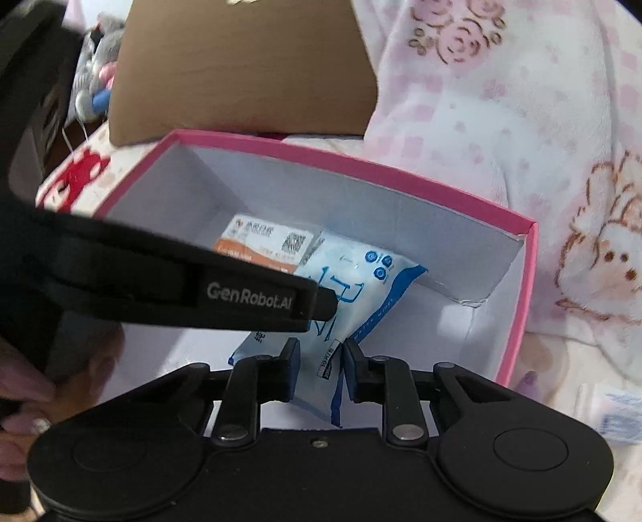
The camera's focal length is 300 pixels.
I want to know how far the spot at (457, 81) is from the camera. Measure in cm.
14.3cm

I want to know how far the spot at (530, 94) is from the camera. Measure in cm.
11.6cm

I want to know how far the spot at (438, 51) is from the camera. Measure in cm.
13.9cm

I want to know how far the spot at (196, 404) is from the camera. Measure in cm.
7.3cm

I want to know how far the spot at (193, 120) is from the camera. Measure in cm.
35.1cm

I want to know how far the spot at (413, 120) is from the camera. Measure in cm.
17.2cm

